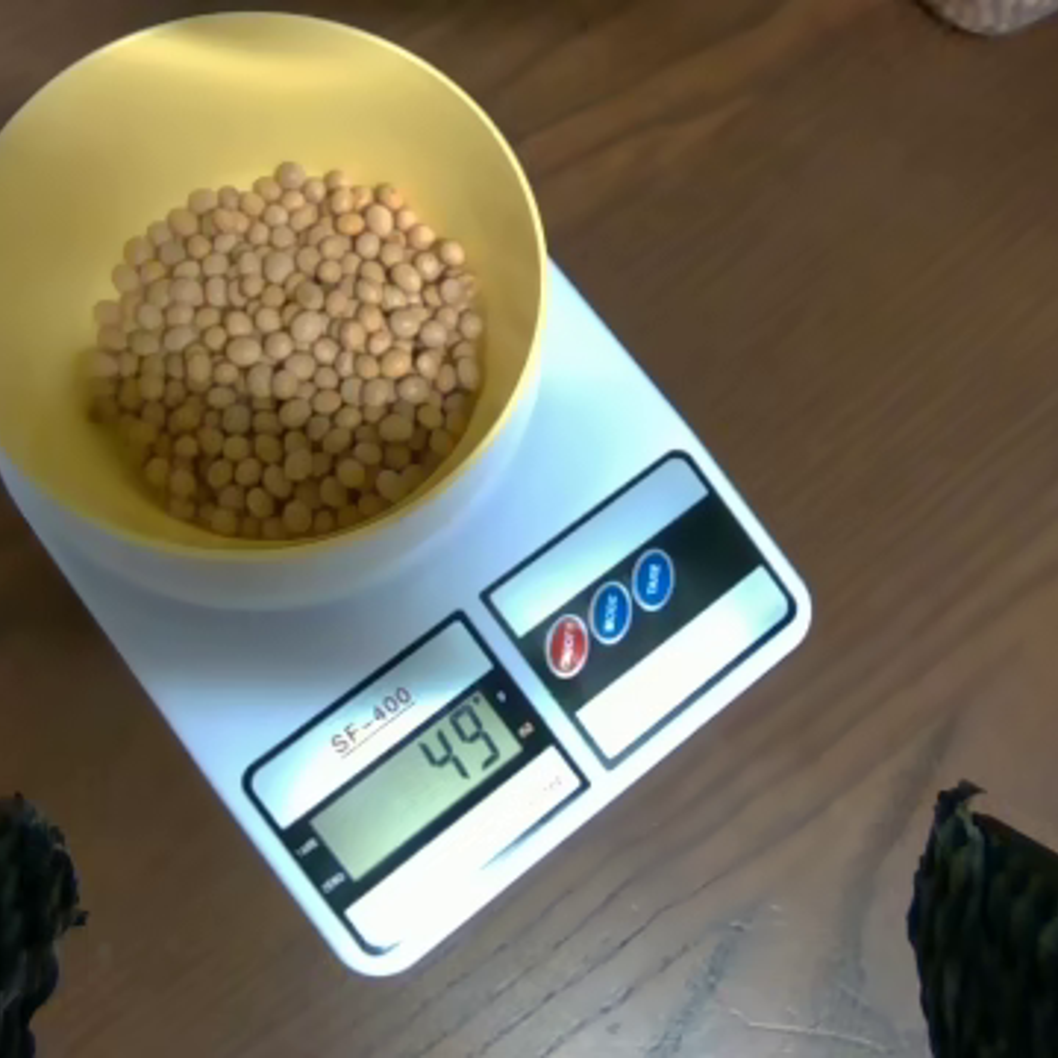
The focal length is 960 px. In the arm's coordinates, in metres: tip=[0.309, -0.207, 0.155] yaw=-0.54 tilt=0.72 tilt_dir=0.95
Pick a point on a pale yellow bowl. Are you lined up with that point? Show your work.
Pale yellow bowl: at (245, 218)
Where the gripper would land if lowered vertically: (449, 819)
Error right in the image ≈ -0.055 m
Error up in the image ≈ 0.143 m
Image right, in the arm's axes = (cos(yaw), sin(yaw)) = (cos(-0.54), sin(-0.54)) = (0.858, -0.514)
Image up, in the arm's axes = (-sin(yaw), cos(yaw)) = (0.514, 0.858)
Move = error right * image right + error up * image up = -0.055 * (0.858, -0.514) + 0.143 * (0.514, 0.858) = (0.026, 0.151) m
Target = tip + move = (0.309, -0.207) + (0.026, 0.151) = (0.335, -0.056) m
Distance to move = sqrt(0.026^2 + 0.151^2) = 0.153 m
Lined up (within 0.02 m)? 0.153 >= 0.02, so no
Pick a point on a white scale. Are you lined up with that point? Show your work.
White scale: at (433, 733)
Where the gripper would land if lowered vertically: (449, 819)
Error right in the image ≈ -0.004 m
Error up in the image ≈ 0.021 m
Image right, in the arm's axes = (cos(yaw), sin(yaw)) = (cos(-0.54), sin(-0.54)) = (0.858, -0.514)
Image up, in the arm's axes = (-sin(yaw), cos(yaw)) = (0.514, 0.858)
Move = error right * image right + error up * image up = -0.004 * (0.858, -0.514) + 0.021 * (0.514, 0.858) = (0.007, 0.020) m
Target = tip + move = (0.309, -0.207) + (0.007, 0.020) = (0.316, -0.187) m
Distance to move = sqrt(0.007^2 + 0.020^2) = 0.021 m
Lined up (within 0.02 m)? 0.021 >= 0.02, so no
